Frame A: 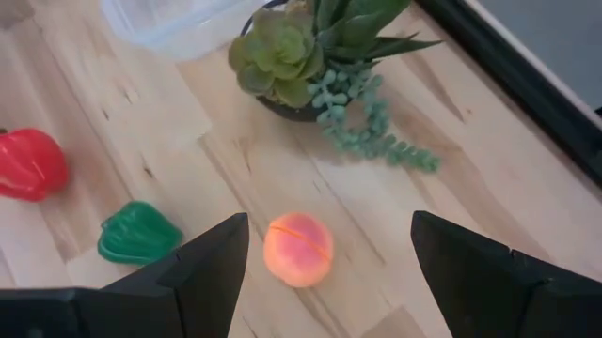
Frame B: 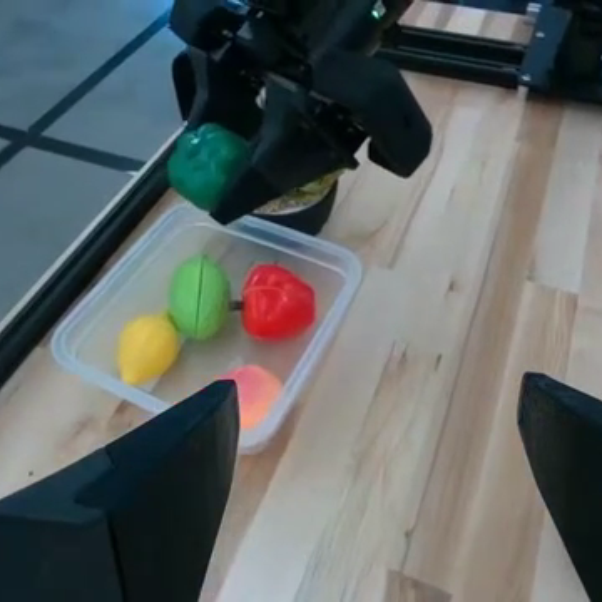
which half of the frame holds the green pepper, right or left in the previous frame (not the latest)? left
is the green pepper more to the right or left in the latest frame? left
